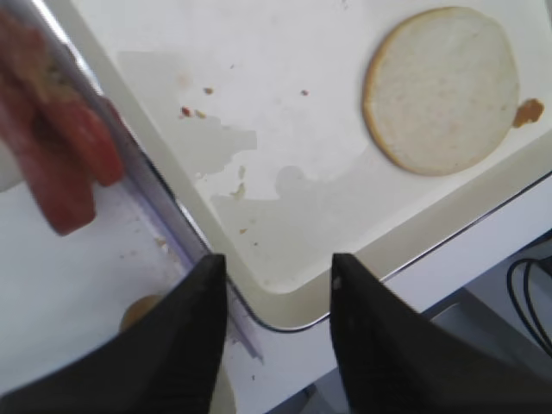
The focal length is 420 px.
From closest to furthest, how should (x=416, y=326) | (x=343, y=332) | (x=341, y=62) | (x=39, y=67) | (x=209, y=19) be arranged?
(x=416, y=326) → (x=343, y=332) → (x=39, y=67) → (x=209, y=19) → (x=341, y=62)

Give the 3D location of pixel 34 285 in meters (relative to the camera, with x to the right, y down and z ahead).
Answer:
(-0.122, 0.050, 0.214)

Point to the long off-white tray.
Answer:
[301,215]

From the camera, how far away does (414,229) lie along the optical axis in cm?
25.7

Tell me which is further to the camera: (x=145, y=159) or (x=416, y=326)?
(x=145, y=159)

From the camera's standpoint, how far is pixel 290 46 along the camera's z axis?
0.22 m

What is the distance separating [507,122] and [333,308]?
193 mm

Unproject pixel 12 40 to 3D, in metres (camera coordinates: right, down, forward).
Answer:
(-0.088, -0.049, 0.142)

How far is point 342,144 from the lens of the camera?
238 mm

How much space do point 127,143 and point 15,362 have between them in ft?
0.44

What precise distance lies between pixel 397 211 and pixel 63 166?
7.30 inches

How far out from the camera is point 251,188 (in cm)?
23.0

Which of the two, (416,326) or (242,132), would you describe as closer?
(416,326)

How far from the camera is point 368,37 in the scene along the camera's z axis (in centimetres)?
22.6

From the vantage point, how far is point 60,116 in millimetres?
150

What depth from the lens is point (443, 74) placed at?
0.23m

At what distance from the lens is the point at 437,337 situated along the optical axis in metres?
0.07

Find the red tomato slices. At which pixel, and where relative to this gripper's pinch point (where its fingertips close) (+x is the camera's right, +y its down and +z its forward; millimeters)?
(59, 164), offset (-82, -36, 37)

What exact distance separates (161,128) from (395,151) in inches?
5.12
